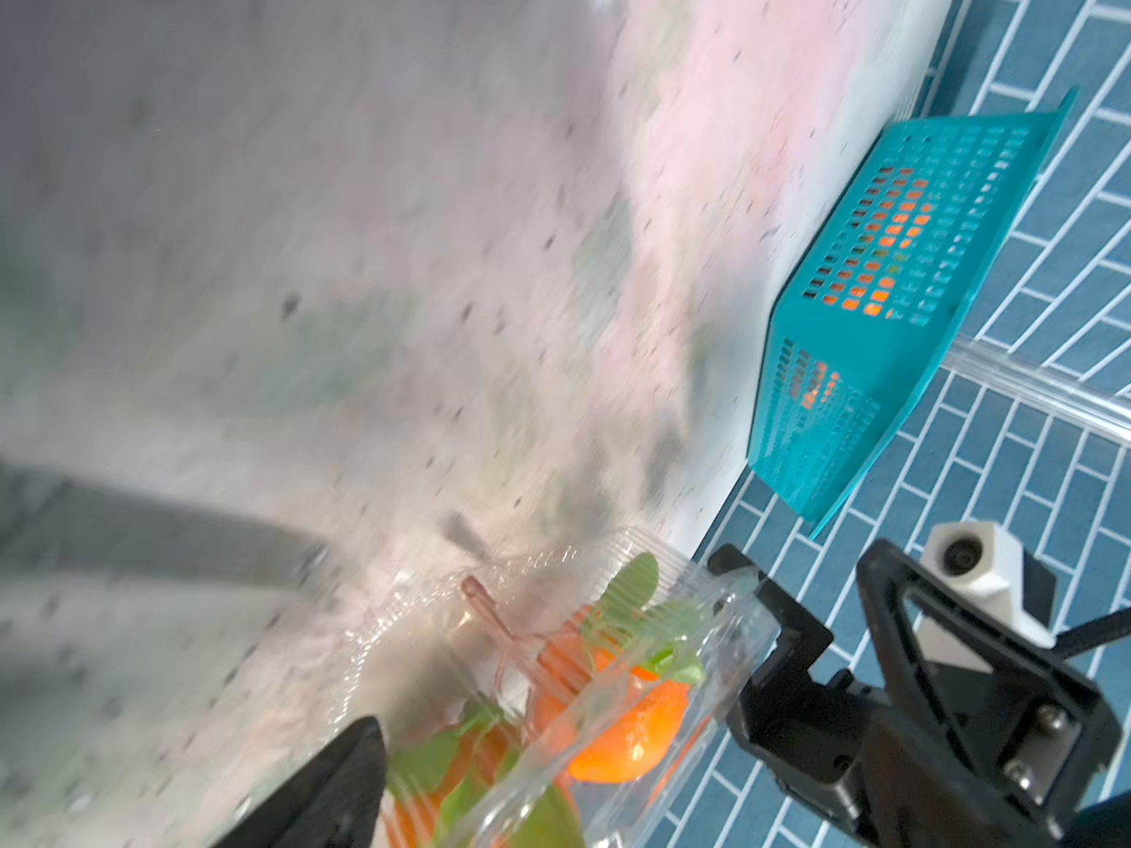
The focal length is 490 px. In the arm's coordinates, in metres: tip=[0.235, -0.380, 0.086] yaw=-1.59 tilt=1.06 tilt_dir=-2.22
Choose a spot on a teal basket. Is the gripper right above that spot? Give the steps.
Teal basket: pixel (882, 288)
Where the gripper would land: (388, 518)
Gap right in the image ≈ 0.289 m
Gap up in the image ≈ -0.111 m, after correcting for the viewing angle (in raw pixels, the point is above the landing spot)
Image right, in the arm's axes = (cos(yaw), sin(yaw)) = (cos(-1.59), sin(-1.59)) = (-0.019, -1.000)
Image up, in the arm's axes = (-sin(yaw), cos(yaw)) = (1.000, -0.019)
Move = gap right × image right + gap up × image up = 0.289 × (-0.019, -1.000) + (-0.111) × (1.000, -0.019) = (-0.116, -0.287) m
New position = tip + move = (0.235, -0.380) + (-0.116, -0.287) = (0.119, -0.667) m
Length of the move = √((-0.116)² + (-0.287)²) = 0.310 m
Lined up (within 0.02 m)? 0.310 ≥ 0.02, so no
